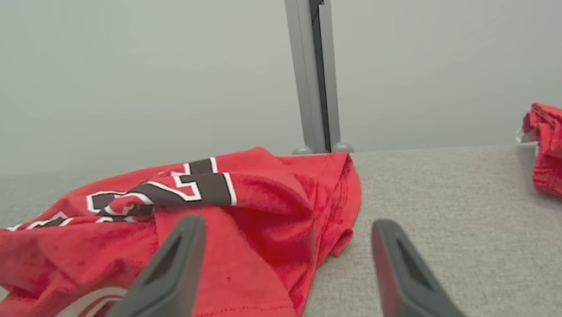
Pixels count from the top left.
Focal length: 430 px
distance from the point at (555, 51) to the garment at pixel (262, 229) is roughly 57.4 cm
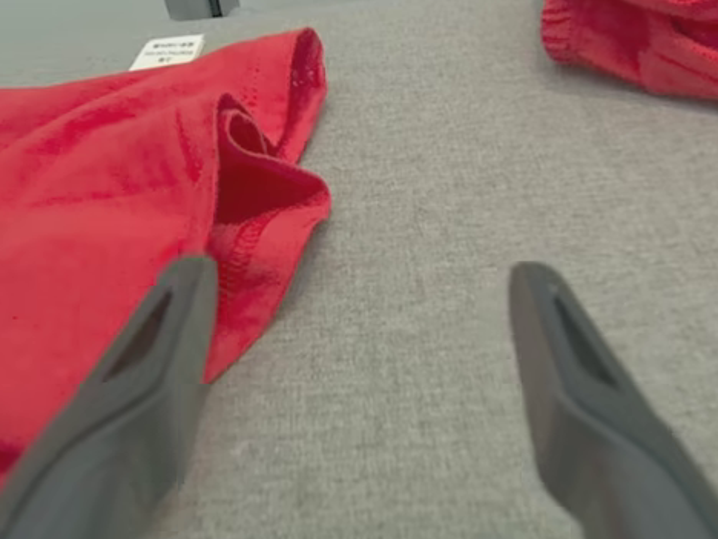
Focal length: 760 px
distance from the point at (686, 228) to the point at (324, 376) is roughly 10.4 cm
